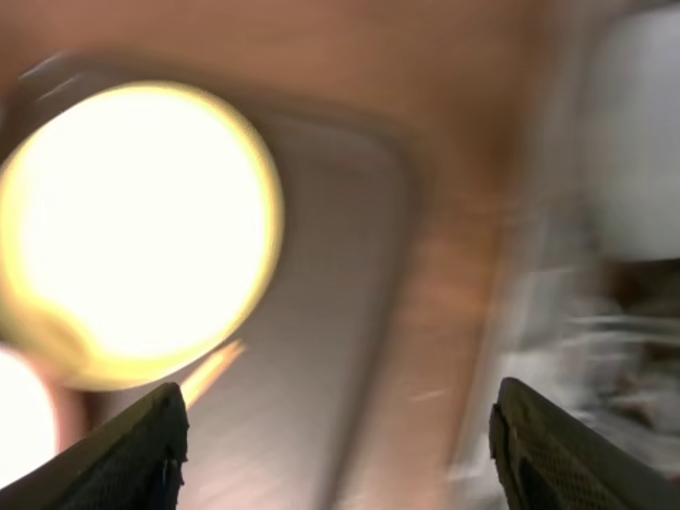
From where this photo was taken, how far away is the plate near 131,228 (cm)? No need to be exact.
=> 30
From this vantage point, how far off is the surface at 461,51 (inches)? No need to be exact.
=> 12
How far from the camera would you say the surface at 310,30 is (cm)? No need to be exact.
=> 32
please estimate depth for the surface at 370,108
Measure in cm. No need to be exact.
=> 31
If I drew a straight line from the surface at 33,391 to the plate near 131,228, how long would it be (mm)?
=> 112
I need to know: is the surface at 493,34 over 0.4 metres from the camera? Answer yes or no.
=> no
